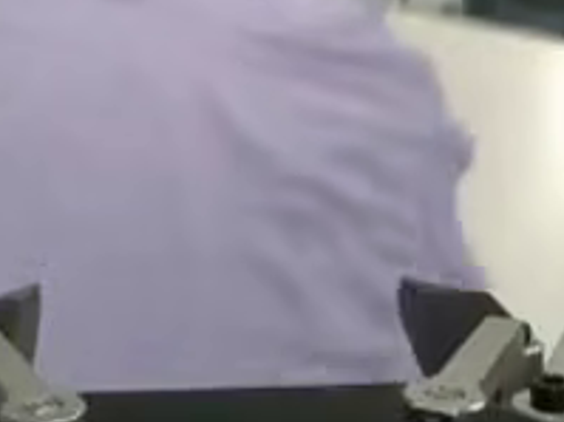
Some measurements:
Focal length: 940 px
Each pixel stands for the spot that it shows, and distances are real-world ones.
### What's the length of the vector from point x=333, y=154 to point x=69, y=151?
12.5 cm.

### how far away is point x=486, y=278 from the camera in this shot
39.5 cm.

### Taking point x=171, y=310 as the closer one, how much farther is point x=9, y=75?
11.9 cm.

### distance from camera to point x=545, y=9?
316.6 cm.

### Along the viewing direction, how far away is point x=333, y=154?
45.1 cm.

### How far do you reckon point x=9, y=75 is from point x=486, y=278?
24.7 cm.

